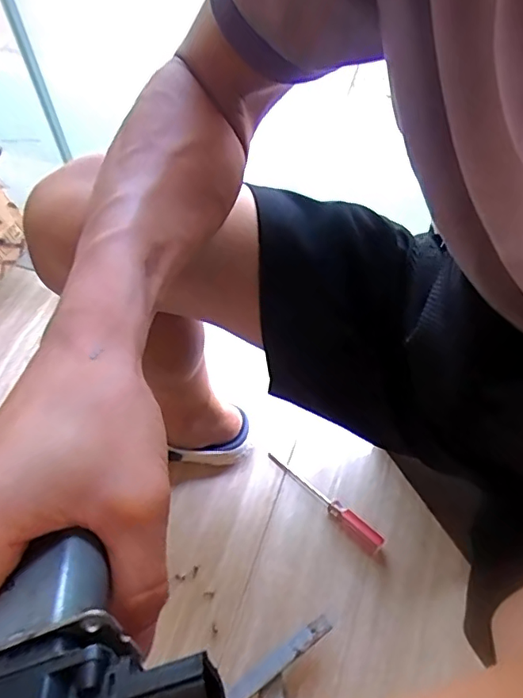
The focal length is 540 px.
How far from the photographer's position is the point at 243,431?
74.3 centimetres

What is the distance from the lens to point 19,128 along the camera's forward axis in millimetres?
985

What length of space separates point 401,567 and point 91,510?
1.930 ft

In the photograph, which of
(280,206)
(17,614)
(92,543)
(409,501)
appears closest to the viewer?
(17,614)

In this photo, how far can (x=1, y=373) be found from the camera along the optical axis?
0.816 meters

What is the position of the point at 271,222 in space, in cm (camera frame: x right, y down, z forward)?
(0.8, -9.9, 42.5)

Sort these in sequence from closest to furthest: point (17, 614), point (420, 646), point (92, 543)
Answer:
point (17, 614) → point (92, 543) → point (420, 646)

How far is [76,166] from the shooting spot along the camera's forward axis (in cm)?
37.5

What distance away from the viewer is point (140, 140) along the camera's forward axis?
0.314 metres

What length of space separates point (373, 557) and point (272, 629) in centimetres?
15.3

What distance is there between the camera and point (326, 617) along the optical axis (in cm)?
64.8

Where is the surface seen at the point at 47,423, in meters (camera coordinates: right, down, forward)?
(-0.078, 0.027, 0.196)

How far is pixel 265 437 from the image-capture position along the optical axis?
767 mm

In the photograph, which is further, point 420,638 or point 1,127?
point 1,127

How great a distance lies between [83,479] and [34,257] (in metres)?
0.269

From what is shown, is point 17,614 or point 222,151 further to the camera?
point 222,151

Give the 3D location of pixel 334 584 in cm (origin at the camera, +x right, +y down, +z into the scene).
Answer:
(9.0, 29.1, 67.1)

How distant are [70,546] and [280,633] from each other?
530mm

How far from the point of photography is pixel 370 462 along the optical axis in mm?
763

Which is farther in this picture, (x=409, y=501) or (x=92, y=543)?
(x=409, y=501)

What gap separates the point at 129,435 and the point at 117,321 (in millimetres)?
54

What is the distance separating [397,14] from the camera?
25.6 cm

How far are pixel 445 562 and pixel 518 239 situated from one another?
21.36 inches
